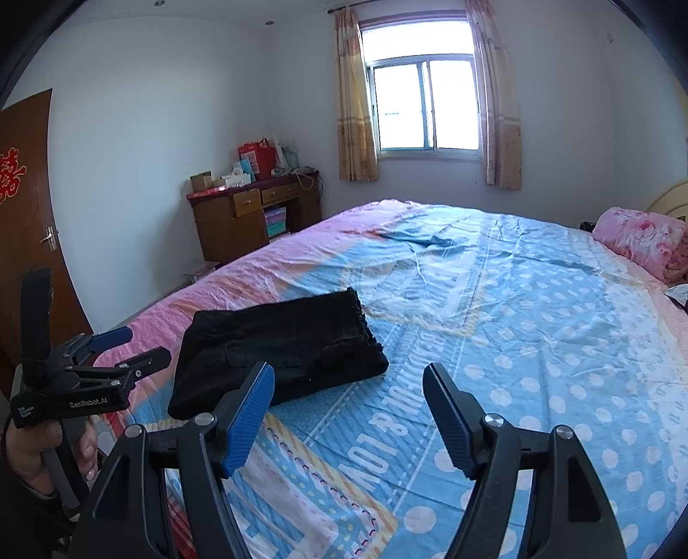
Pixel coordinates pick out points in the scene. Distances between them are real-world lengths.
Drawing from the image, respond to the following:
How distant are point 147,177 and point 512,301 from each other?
232.0 cm

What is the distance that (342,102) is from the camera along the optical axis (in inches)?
76.03

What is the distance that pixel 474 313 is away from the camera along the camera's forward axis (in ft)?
1.471

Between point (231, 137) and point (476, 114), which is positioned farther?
point (231, 137)

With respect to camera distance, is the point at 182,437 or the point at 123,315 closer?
the point at 182,437

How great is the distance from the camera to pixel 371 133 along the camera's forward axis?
79.33 inches

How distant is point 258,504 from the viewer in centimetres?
19.3

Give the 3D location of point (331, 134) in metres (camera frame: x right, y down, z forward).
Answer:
(-0.143, -1.553, 2.219)

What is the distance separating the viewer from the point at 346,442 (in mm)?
258

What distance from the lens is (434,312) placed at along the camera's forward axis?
0.463 metres

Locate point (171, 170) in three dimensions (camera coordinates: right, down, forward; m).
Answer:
(-1.422, -1.017, 1.627)

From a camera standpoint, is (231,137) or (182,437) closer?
(182,437)

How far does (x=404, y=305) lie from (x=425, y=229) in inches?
20.58

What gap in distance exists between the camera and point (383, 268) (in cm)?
63.8

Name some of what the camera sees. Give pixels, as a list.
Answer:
- door [26, 240]

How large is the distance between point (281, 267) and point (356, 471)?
0.509 meters

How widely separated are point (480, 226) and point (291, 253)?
76.3cm

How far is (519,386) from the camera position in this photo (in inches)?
11.30
